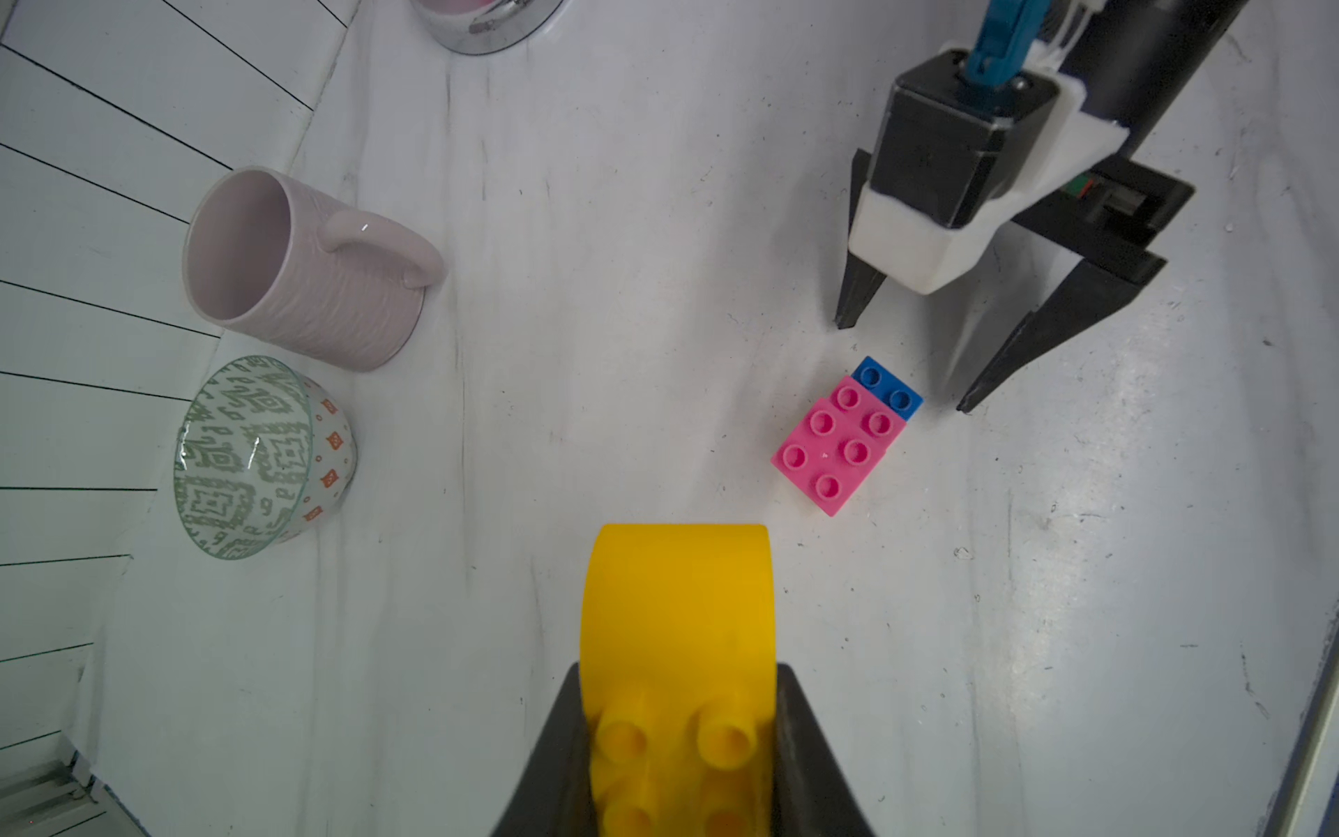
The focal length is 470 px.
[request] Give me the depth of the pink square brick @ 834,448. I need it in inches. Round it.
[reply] Maybe 8 in.
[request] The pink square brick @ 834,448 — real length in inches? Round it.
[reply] About 2 in.
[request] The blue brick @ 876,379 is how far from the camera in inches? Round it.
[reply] 8 in or so.
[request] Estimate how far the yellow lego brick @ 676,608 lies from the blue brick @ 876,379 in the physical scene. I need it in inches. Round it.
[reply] I get 7 in.
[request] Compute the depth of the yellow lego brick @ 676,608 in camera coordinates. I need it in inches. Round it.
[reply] About 3 in.
